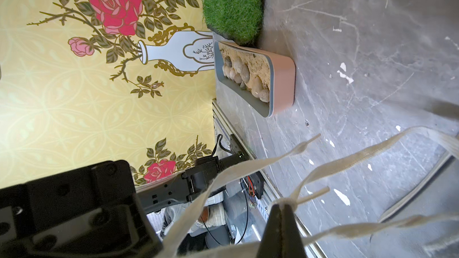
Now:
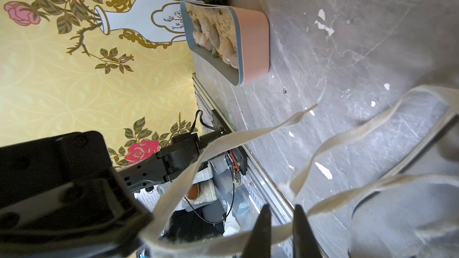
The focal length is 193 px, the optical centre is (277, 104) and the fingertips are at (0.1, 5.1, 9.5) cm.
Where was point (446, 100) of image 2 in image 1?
[443, 143]
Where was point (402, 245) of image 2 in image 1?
out of view
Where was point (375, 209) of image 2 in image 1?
[391, 231]
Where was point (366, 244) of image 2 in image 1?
out of view
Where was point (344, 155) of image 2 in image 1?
[361, 184]
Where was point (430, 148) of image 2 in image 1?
[433, 181]
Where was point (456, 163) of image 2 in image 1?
[454, 193]
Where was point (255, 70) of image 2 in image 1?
[282, 104]
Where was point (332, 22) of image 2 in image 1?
[352, 73]
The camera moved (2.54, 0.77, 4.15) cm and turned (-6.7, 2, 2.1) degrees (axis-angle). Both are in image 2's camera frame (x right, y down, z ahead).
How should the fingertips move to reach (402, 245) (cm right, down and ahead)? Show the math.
In image 1: out of view, so can't triangulate
Depth by eye ≈ 12.8 cm
Right of the camera ≈ 8.3 cm
Down from the camera ≈ 8.8 cm
Offset = (right, down, depth) - fingertips = (8.3, 8.8, 12.8) - (0.1, 5.1, 9.5) = (8.2, 3.7, 3.3) cm
If I closed now, would that point be between the fingertips? no
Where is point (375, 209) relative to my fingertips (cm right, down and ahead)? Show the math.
In image 1: (391, 231)
Lens distortion: small, but non-square pixels can throw off triangulation
Depth by eye ≈ 14.3 cm
Right of the camera ≈ 7.3 cm
Down from the camera ≈ 7.3 cm
Offset = (right, down, depth) - fingertips = (7.3, 7.3, 14.3) - (0.1, 5.1, 9.5) = (7.2, 2.2, 4.8) cm
If I closed now, would that point be between the fingertips? no
